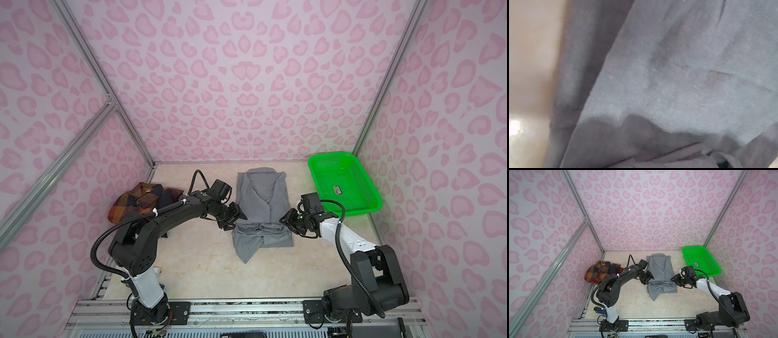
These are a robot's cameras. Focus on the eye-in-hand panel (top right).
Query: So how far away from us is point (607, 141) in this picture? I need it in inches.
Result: 4.7
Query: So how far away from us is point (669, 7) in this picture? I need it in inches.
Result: 4.0
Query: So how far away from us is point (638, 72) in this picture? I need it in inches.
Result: 4.3
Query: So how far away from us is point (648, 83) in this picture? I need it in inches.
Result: 4.5
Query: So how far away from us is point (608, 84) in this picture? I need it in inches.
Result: 4.2
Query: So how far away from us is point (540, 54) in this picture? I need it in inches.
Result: 4.0
